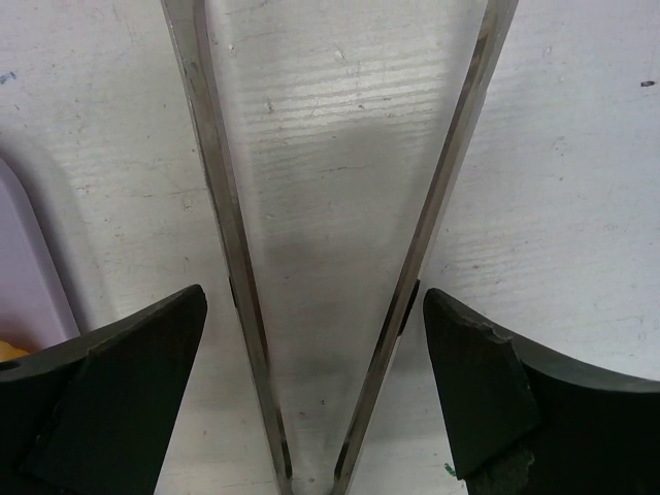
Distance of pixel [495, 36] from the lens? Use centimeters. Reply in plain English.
Measured from the camera, pixel [495, 36] is 13 cm away.
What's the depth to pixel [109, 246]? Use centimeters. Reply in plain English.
Looking through the camera, pixel [109, 246] is about 16 cm away.
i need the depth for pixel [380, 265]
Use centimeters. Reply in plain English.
As far as I can tell, pixel [380, 265] is 15 cm from the camera.
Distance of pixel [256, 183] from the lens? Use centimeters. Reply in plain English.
Along the camera's viewing axis, pixel [256, 183] is 15 cm out.
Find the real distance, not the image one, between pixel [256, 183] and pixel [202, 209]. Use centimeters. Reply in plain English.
From pixel [256, 183] to pixel [202, 209] it is 2 cm.
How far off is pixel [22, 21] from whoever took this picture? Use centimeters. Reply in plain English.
Measured from the camera, pixel [22, 21] is 14 cm away.
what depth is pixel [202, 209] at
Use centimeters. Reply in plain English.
Pixel [202, 209] sits 15 cm from the camera.
